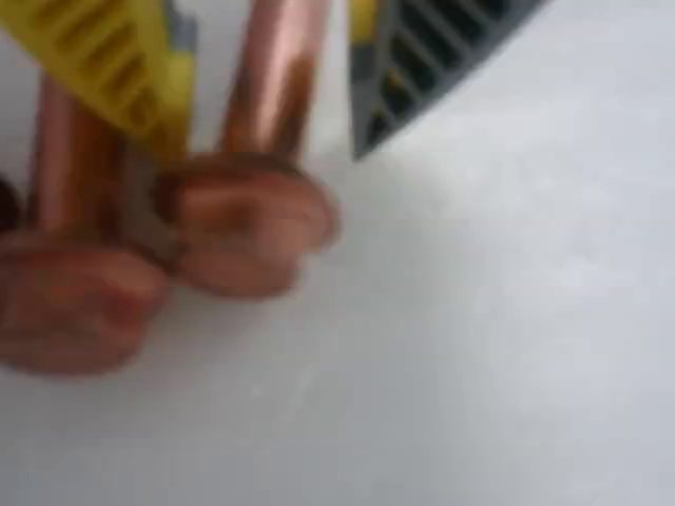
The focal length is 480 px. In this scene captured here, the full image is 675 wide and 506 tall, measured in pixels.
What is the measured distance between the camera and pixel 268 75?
0.296 feet

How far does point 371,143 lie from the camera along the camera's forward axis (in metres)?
0.091

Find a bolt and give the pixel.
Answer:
(268, 95)

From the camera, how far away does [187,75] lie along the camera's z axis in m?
0.083

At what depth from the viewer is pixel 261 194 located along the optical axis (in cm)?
8.1

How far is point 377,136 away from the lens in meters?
0.089

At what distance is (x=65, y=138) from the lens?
3.56 inches
